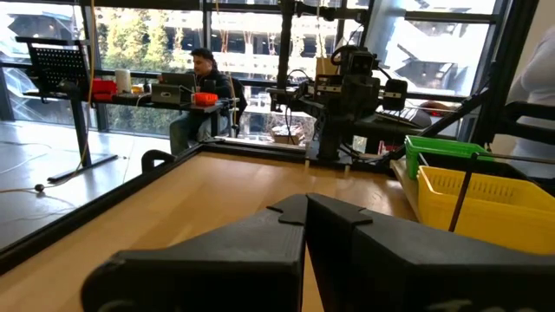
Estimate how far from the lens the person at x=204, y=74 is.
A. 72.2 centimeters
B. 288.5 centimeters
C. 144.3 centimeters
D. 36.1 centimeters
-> B.
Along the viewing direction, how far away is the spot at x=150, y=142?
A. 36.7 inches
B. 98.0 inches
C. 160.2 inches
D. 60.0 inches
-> C.
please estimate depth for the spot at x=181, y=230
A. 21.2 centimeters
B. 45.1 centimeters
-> B.
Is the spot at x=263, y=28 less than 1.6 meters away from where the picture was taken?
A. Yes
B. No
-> B.
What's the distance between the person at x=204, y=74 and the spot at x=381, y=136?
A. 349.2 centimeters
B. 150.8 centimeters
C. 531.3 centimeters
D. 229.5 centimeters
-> D.
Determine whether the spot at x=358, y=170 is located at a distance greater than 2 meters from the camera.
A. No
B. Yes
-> A.
